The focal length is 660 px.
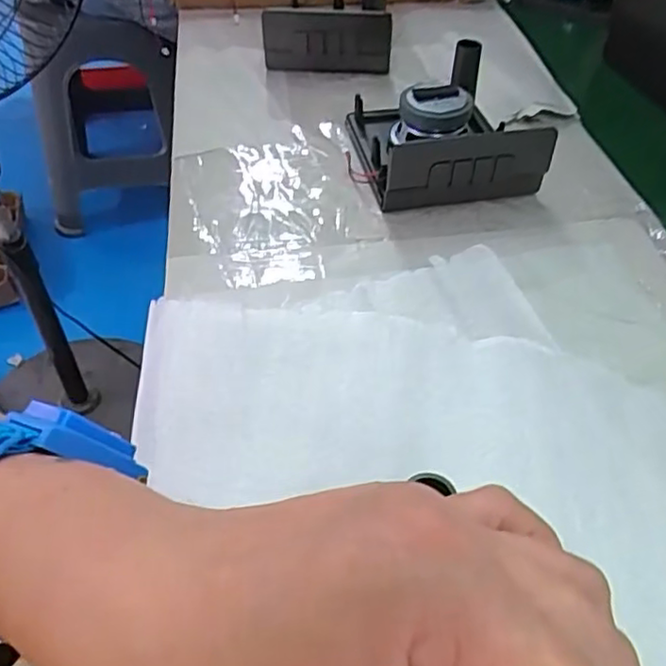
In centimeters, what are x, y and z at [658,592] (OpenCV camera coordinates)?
(13.6, 10.9, 27.4)

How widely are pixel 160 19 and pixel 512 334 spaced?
1.207 m

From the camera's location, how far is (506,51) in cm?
68.4

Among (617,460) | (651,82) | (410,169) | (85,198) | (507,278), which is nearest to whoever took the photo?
(617,460)

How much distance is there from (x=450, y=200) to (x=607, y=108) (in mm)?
325

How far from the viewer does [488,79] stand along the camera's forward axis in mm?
647

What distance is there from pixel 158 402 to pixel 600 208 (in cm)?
34.0

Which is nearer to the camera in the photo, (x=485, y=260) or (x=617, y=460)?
(x=617, y=460)

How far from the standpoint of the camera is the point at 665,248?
453mm

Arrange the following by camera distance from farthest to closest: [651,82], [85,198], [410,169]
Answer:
[85,198] → [651,82] → [410,169]

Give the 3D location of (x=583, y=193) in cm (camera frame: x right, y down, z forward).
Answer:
(18.8, -10.4, 49.2)

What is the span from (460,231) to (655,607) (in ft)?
0.887

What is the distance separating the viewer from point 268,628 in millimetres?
120

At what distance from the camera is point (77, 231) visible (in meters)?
1.571

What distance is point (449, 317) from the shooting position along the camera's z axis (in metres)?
0.381

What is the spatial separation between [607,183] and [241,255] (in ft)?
0.918

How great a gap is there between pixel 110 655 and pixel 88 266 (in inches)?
63.57

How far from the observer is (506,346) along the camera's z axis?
1.204ft

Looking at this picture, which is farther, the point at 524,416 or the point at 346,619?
the point at 524,416

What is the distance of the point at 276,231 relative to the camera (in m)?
0.461

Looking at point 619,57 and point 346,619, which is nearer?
point 346,619

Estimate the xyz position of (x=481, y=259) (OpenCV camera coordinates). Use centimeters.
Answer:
(9.3, -4.6, 41.0)

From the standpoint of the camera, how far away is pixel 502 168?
1.499ft
